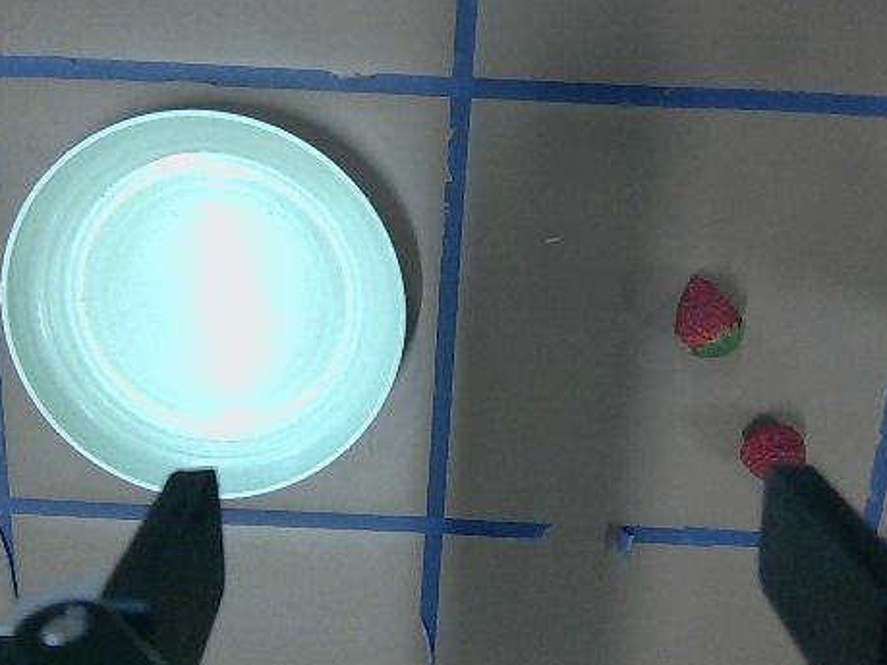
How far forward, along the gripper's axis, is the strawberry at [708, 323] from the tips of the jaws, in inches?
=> 10.9 in.
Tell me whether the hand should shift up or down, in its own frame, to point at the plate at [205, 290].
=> Down.
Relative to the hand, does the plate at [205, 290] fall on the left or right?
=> Left.
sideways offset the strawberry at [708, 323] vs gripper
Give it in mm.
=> 119 mm right.
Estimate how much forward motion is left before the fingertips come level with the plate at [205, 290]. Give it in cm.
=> 29.5 cm.
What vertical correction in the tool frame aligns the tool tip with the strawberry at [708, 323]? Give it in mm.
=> 43 mm down.
